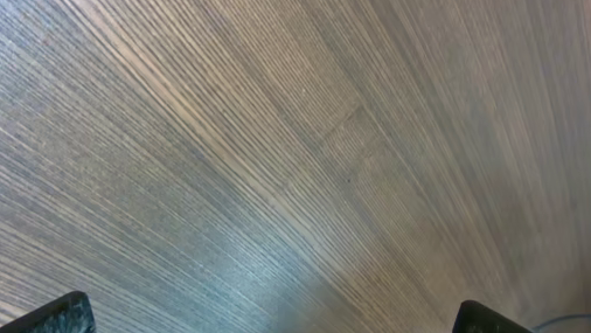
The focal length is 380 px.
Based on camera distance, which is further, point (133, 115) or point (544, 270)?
point (544, 270)

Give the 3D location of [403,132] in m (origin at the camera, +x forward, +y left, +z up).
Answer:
(0.291, -0.081, 0.025)

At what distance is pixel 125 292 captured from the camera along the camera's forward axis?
20.2cm

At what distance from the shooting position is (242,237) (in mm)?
235

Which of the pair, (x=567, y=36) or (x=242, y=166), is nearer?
(x=242, y=166)

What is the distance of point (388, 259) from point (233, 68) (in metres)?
0.20

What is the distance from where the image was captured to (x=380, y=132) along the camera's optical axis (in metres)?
0.28

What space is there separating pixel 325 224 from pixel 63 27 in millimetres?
192

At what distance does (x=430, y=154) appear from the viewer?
31.4cm

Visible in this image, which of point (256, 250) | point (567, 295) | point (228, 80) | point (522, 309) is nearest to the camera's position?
point (228, 80)

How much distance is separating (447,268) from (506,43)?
0.21 meters

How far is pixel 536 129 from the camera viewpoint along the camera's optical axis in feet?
1.29

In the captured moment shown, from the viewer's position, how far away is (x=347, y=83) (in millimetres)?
253

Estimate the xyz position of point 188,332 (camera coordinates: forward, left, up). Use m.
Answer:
(0.228, 0.067, -0.103)

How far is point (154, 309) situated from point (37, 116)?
121 mm

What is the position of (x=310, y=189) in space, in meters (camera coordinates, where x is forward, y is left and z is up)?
(0.255, -0.009, -0.016)

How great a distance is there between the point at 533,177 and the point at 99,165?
42.0cm

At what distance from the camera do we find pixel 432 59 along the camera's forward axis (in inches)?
11.45

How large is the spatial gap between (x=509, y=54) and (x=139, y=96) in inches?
12.32

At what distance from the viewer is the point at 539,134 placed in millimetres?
399

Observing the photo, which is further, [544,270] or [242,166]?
[544,270]

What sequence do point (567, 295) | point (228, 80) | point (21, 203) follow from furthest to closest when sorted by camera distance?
point (567, 295), point (228, 80), point (21, 203)

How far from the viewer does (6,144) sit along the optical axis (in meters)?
0.16
